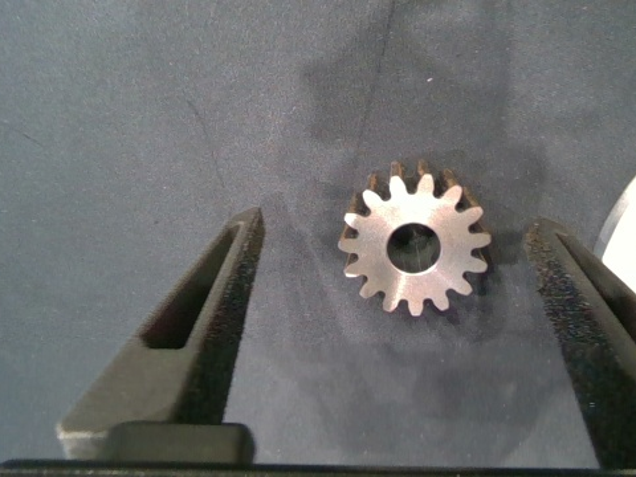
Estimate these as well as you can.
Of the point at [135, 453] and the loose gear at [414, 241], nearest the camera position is the point at [135, 453].
